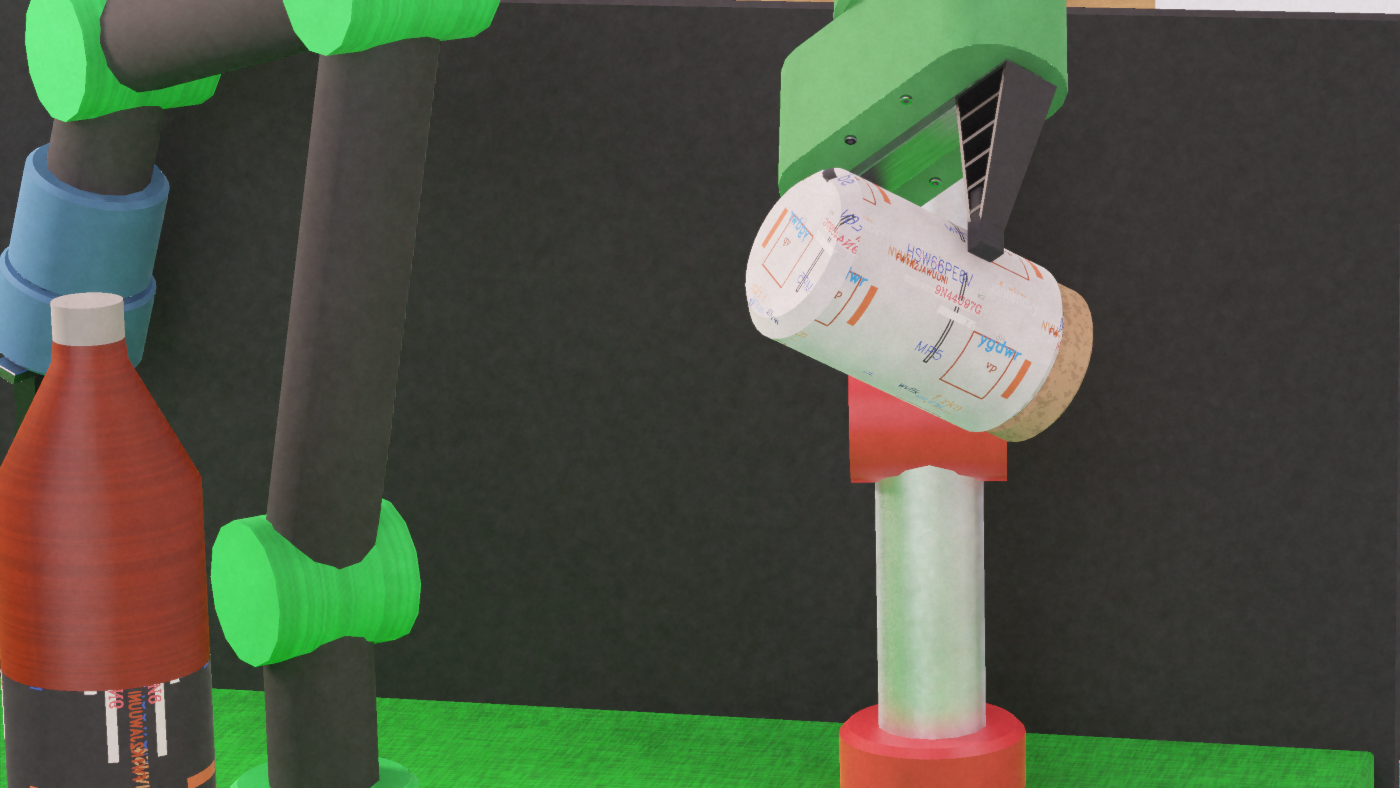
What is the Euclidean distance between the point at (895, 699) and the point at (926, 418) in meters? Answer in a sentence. The direct distance between the point at (895, 699) and the point at (926, 418) works out to 0.14m.
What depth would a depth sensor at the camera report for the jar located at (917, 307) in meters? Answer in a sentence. Relative to the camera, the jar located at (917, 307) sits at a depth of 1.97m.
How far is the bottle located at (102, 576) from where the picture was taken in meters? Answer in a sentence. From the viewpoint of this photo, the bottle located at (102, 576) is 2.16m away.
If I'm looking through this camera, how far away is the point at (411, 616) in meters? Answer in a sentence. Along the camera's viewing axis, the point at (411, 616) is 2.41m out.
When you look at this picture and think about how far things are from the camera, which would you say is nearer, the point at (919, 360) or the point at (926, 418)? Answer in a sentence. The nearer to the camera, of the point at (919, 360) and the point at (926, 418), is the point at (919, 360).
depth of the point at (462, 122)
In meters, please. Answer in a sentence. The camera depth at the point at (462, 122) is 2.60m.
